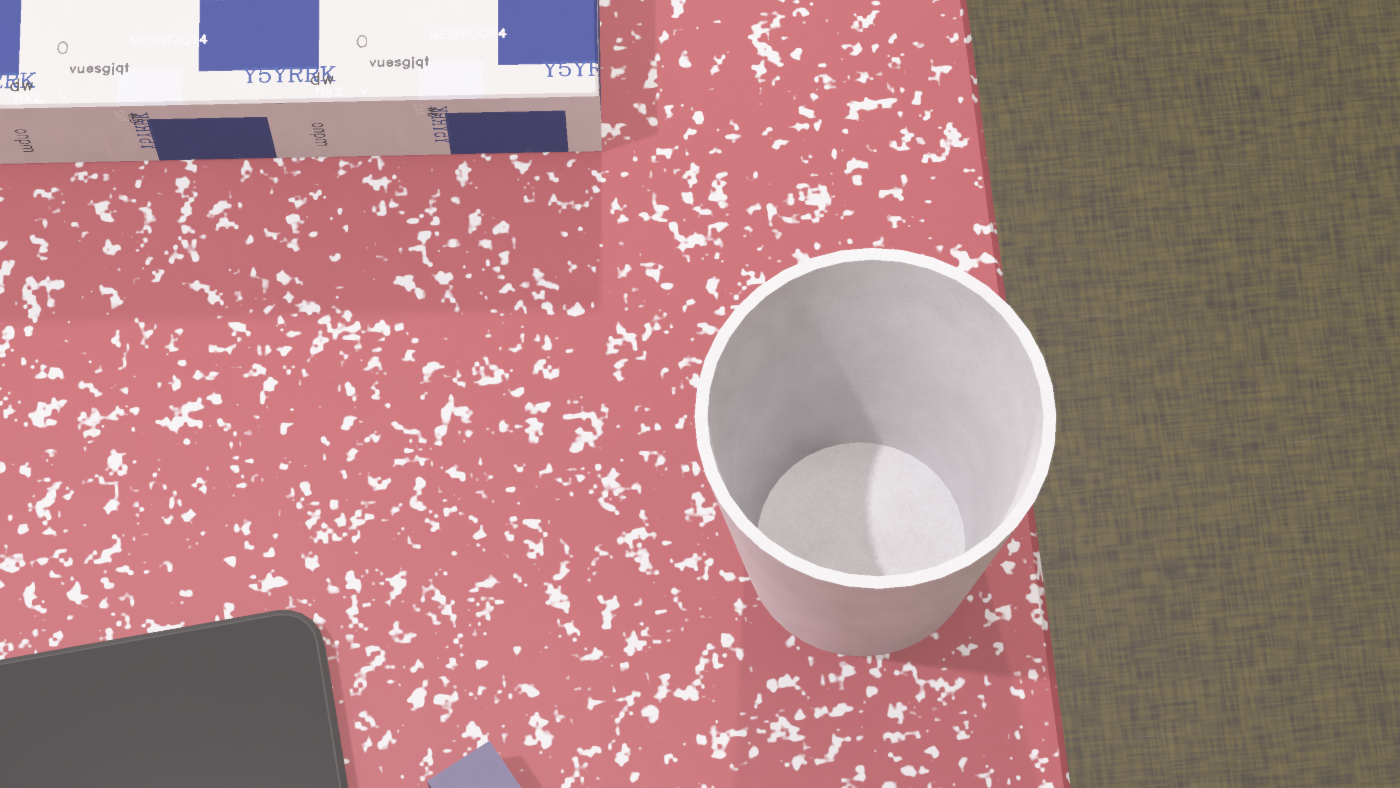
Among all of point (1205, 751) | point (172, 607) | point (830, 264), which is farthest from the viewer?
point (1205, 751)

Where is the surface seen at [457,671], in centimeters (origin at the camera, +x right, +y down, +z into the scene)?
(-6.2, 7.1, 106.0)

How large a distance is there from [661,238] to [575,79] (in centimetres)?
5.3

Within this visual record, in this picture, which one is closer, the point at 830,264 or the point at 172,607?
the point at 830,264

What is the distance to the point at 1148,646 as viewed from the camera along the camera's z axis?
6.649 feet

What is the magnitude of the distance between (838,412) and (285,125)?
16.6 centimetres

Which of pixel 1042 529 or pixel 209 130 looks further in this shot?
pixel 1042 529

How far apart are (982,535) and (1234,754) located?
3.267 feet

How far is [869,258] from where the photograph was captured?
0.991 meters

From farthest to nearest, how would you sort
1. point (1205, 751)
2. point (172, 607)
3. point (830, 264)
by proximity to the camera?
point (1205, 751) > point (172, 607) > point (830, 264)

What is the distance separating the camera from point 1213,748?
2.009m

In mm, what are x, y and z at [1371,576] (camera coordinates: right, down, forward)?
(332, 90, 2039)

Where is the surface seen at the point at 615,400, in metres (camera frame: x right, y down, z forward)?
(-0.022, 0.002, 1.085)

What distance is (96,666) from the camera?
3.452 feet

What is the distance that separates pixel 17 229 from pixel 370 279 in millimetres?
96

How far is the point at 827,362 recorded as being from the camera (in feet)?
3.394

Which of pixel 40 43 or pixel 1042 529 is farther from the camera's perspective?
pixel 1042 529

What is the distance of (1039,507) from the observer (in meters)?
2.051

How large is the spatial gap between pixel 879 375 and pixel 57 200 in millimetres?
231

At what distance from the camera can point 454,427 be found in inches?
42.64

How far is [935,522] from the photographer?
1.070 metres

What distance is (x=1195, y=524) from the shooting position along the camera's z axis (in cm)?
204.8

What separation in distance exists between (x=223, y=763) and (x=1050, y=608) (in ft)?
3.387
